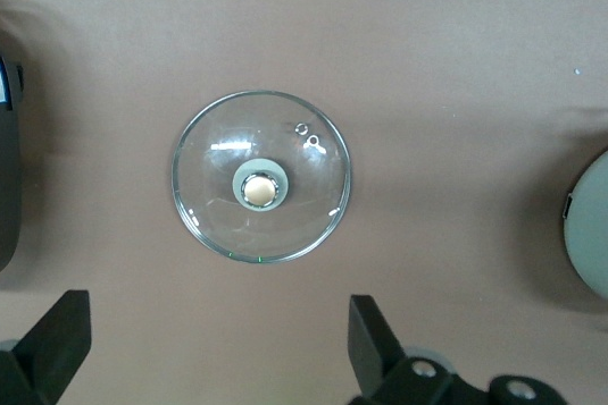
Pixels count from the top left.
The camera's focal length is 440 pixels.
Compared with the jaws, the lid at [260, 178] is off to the right.
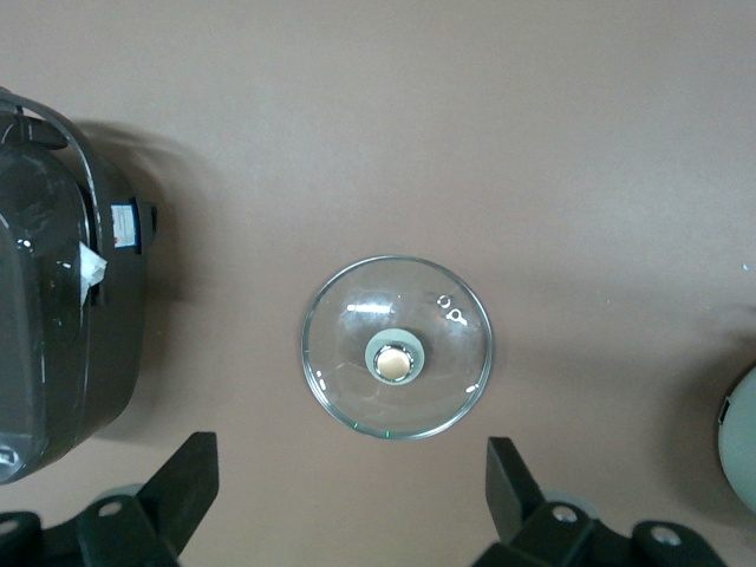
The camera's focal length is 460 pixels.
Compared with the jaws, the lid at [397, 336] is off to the right.
